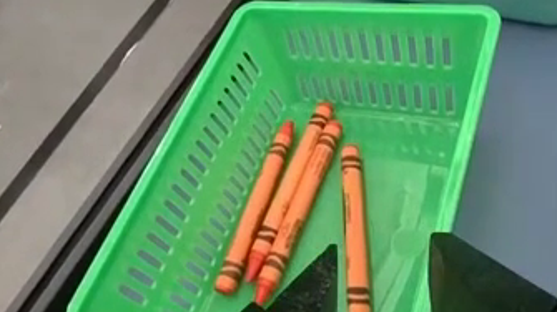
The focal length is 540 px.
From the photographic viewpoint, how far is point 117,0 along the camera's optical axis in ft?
6.379

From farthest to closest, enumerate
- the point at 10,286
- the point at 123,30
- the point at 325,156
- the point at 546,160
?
1. the point at 123,30
2. the point at 10,286
3. the point at 325,156
4. the point at 546,160

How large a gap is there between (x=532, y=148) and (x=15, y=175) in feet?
5.276

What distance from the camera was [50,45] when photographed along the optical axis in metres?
1.912

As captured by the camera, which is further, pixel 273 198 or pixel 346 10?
pixel 273 198

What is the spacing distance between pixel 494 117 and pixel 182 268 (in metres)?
0.148

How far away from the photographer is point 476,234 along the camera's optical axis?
0.672ft

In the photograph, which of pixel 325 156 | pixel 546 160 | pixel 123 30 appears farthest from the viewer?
pixel 123 30

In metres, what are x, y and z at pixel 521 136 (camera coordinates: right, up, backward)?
(0.104, 0.008, -0.222)

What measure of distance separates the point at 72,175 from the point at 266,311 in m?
1.539

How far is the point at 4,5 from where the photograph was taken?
218.4 centimetres

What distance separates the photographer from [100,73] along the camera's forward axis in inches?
68.22

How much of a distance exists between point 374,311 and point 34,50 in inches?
78.21

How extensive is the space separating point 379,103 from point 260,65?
5.8 cm

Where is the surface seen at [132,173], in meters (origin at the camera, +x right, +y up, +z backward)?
(-0.069, -0.008, -0.263)

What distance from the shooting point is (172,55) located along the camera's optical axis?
5.474 ft

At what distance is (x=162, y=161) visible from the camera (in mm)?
204

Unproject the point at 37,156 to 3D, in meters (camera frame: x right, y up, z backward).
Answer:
(-0.687, -0.003, -1.596)

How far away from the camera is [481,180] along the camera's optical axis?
21.7cm

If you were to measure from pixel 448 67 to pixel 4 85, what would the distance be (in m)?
1.932

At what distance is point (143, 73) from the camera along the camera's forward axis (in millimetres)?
1657

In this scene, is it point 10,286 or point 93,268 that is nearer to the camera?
point 93,268

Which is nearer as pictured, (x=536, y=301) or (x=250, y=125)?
(x=536, y=301)
